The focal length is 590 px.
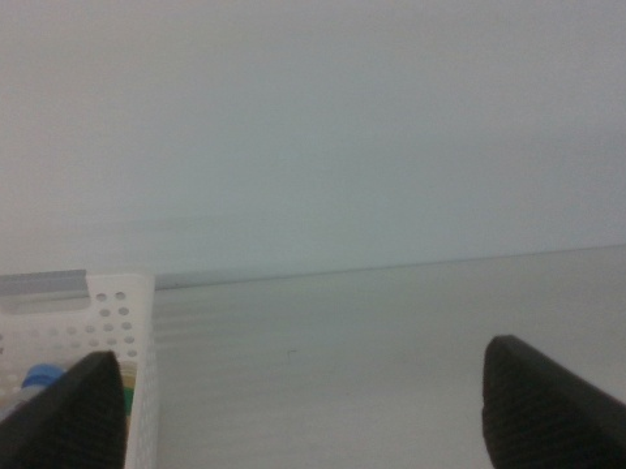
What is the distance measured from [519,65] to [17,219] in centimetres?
51.7

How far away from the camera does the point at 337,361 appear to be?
59.3cm

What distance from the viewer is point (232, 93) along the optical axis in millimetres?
547

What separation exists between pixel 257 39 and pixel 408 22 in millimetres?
136

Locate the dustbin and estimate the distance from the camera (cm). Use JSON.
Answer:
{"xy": [29, 319], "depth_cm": 48.2}

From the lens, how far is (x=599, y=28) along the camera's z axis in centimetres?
56.3

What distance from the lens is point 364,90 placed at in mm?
565

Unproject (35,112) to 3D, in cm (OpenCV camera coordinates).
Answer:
(-25.0, -11.0, 52.8)

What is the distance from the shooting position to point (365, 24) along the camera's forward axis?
0.53 meters

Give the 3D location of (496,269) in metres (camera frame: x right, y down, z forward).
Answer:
(0.219, 0.041, 0.712)

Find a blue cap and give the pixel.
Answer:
(39, 379)

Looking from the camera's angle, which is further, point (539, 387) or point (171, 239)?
point (171, 239)

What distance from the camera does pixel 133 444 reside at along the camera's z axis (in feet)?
1.15

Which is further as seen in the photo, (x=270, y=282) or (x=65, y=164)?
(x=270, y=282)

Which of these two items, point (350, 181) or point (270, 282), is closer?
point (350, 181)

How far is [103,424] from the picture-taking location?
101 mm

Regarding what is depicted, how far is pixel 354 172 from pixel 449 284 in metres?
0.18

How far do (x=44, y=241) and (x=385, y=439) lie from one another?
39.6 centimetres

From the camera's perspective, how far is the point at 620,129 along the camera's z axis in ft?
2.08
